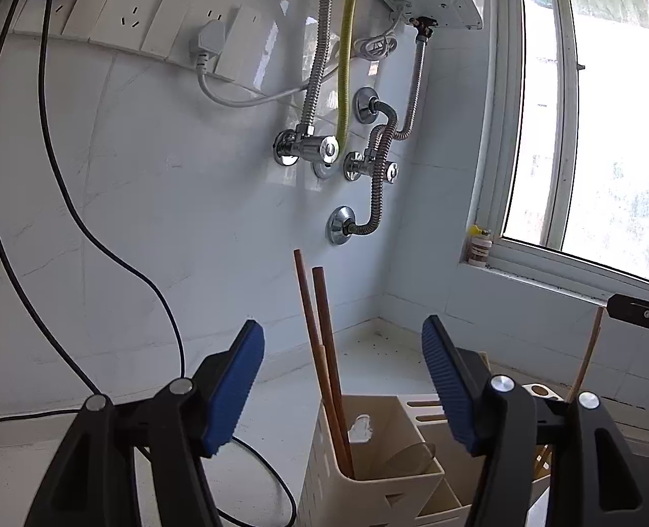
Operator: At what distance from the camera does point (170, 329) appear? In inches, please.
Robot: 12.8
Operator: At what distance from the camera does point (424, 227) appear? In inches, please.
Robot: 25.2
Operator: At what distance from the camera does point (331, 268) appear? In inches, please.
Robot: 20.7
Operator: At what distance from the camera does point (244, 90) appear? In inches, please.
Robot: 11.9
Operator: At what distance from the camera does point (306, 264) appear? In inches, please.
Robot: 18.7
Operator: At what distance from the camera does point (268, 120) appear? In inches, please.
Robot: 13.4
